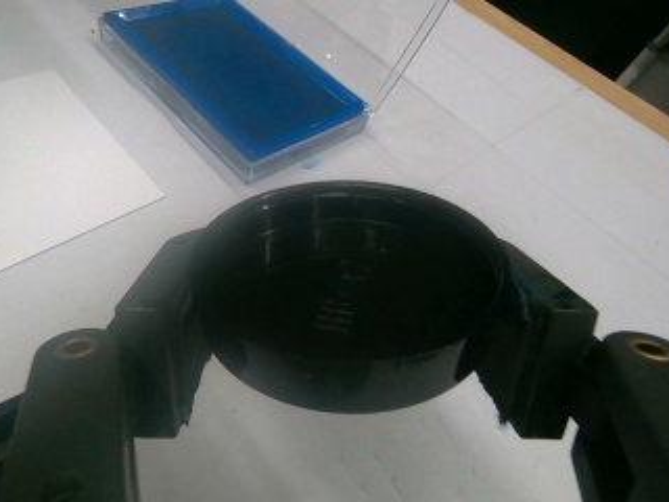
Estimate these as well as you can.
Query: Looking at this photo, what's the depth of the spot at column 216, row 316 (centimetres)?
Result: 8.1 cm
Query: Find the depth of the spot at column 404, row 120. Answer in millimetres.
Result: 284 mm
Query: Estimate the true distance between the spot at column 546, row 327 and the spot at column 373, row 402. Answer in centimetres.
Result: 3.1 cm
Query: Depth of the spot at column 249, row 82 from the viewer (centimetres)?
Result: 24.0 cm
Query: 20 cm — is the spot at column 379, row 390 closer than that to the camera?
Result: yes
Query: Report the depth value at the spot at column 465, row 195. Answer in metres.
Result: 0.255 m
